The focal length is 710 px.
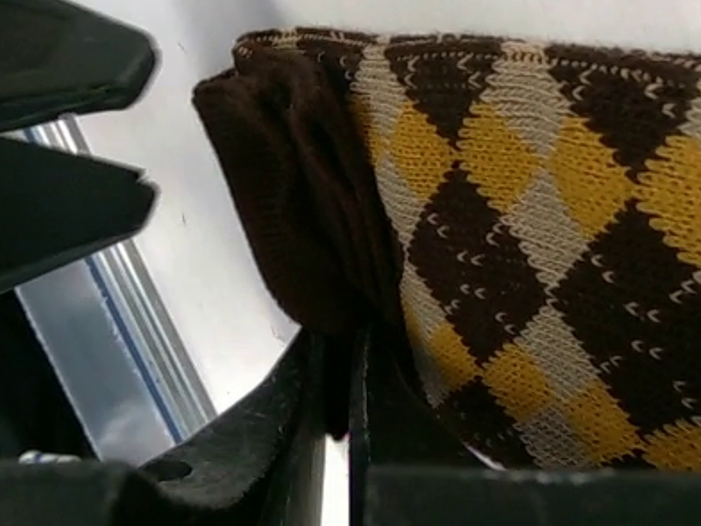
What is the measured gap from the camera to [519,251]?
0.328 feet

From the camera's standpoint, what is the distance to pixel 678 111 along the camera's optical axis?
7.4 cm

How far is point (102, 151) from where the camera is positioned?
0.287 m

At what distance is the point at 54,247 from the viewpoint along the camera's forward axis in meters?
0.141

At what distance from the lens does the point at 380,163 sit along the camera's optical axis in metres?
0.117

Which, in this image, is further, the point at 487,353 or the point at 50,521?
the point at 487,353

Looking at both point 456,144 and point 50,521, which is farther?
point 456,144

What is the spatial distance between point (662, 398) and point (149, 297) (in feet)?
0.859

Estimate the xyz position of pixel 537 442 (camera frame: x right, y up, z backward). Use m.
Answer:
(0.030, -0.029, -0.113)

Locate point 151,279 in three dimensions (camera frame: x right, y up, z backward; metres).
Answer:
(-0.086, -0.007, -0.309)

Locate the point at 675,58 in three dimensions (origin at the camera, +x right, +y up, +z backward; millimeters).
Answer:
(36, 23, -76)

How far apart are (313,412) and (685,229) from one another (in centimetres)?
5.1

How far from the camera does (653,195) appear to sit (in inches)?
3.12

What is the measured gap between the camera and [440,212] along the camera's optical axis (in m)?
0.110

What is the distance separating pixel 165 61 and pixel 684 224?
160 mm

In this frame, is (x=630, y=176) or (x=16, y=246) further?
(x=16, y=246)

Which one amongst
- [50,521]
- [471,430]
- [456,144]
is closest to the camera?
[50,521]

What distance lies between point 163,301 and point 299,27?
0.193 m

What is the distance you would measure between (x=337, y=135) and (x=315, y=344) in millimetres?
37

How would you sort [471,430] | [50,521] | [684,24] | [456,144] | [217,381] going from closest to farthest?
1. [50,521]
2. [684,24]
3. [456,144]
4. [471,430]
5. [217,381]

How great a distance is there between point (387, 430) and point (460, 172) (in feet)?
0.129

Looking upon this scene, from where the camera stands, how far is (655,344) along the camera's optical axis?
0.285 ft

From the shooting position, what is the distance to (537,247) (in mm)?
97
